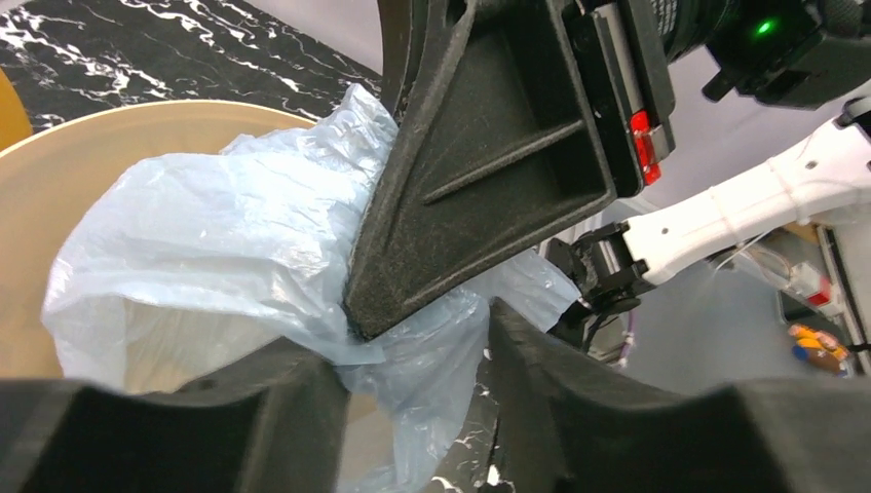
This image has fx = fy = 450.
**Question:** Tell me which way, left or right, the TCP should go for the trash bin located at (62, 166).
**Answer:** left

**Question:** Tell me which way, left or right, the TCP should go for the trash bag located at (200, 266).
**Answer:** left

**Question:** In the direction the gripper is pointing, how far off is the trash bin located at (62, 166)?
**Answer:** 90 mm

